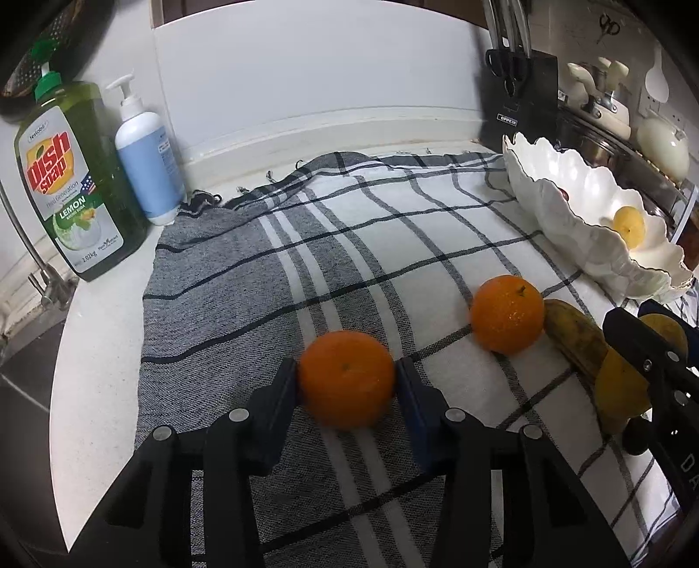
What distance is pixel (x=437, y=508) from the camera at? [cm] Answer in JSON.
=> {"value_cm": 9.2}
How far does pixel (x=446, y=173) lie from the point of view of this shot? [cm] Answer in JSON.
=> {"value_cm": 28.8}
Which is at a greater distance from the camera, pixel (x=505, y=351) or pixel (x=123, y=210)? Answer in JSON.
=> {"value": "pixel (x=123, y=210)"}
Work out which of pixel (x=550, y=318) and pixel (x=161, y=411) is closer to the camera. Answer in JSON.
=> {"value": "pixel (x=161, y=411)"}
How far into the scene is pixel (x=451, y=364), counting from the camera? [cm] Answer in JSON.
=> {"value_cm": 14.2}
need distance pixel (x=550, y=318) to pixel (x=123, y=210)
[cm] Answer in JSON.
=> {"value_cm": 39.0}
